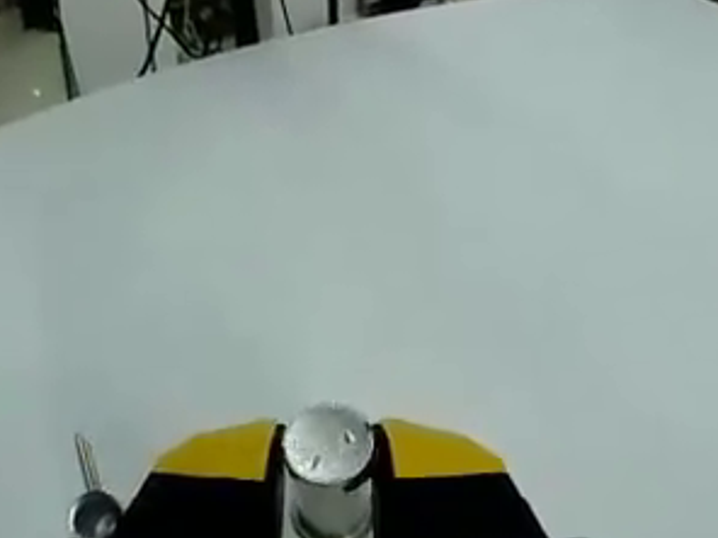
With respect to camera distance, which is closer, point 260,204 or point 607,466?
point 607,466

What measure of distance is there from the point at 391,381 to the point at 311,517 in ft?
0.22

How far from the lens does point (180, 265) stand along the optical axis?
22.0cm

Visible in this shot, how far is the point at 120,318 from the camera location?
0.20 meters

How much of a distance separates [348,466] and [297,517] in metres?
0.05

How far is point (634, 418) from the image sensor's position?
0.17 meters

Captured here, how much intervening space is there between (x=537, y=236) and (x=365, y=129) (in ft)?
0.41

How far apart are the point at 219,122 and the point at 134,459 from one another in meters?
0.22

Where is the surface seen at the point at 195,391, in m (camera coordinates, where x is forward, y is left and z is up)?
(0.176, 0.058, -0.046)

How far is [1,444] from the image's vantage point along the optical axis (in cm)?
15.0

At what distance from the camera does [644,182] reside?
10.48 inches

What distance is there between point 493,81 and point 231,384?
0.28 m

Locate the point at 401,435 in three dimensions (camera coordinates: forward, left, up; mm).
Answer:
(111, -10, -37)

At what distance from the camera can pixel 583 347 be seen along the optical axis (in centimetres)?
19.2

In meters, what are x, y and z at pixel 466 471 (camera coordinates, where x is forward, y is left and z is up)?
(0.088, -0.020, -0.037)

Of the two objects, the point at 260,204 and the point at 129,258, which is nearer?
the point at 129,258

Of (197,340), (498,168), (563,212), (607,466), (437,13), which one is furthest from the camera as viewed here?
(437,13)

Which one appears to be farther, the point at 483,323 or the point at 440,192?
the point at 440,192

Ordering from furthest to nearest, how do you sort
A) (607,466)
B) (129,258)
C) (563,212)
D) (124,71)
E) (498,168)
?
(124,71) > (498,168) > (563,212) > (129,258) > (607,466)

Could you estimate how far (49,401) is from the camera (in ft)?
0.55

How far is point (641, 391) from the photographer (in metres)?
0.18

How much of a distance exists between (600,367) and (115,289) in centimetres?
20.5

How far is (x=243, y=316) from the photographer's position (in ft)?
0.66
